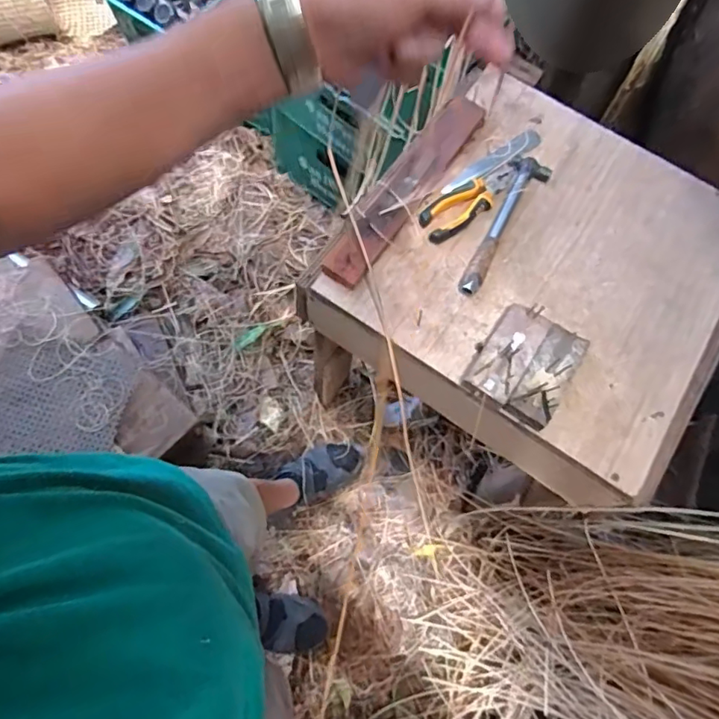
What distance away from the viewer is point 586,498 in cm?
70.0

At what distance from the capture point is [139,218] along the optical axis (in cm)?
152.1

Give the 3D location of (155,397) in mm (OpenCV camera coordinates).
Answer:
(-443, 81, 1169)

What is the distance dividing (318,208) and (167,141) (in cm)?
120.9

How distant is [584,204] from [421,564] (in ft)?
2.83

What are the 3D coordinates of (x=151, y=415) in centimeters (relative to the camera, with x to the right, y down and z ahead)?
(-44.5, 11.8, 115.4)

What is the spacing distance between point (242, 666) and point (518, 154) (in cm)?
70.6

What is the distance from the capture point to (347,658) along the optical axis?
46.50 inches

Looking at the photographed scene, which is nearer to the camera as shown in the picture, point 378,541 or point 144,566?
point 144,566

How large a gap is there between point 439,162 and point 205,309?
88.1 cm

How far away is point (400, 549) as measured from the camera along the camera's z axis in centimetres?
123.7

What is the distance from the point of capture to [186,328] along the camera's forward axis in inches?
55.16

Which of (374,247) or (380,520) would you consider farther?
(380,520)

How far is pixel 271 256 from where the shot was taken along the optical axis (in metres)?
1.46

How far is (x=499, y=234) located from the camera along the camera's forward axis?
702 mm

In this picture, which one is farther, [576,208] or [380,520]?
[380,520]

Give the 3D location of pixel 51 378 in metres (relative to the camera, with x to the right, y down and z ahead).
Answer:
(-0.650, 0.039, 1.143)

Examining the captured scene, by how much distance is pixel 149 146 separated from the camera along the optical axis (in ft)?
1.09

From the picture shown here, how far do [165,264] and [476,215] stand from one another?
1019 millimetres

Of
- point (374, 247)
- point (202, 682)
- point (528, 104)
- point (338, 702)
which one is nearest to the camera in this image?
point (202, 682)

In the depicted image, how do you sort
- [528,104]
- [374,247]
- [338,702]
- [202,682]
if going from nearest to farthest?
[202,682] < [374,247] < [528,104] < [338,702]

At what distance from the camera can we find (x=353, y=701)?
1.14m

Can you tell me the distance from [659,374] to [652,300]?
9.8cm
